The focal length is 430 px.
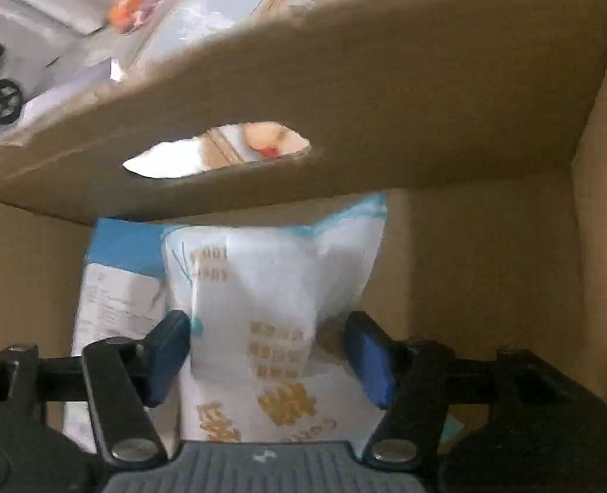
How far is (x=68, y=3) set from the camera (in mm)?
1061

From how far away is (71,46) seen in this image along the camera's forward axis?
4.019 feet

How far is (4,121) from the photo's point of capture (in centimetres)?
131.0

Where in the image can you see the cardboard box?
[376, 83]

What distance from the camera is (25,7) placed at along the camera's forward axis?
1.004 meters

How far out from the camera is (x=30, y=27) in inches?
42.47
